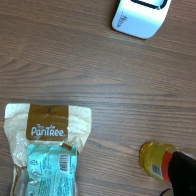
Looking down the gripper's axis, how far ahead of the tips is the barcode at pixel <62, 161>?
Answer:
12.9cm
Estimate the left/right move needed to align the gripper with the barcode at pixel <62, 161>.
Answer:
2.3cm left
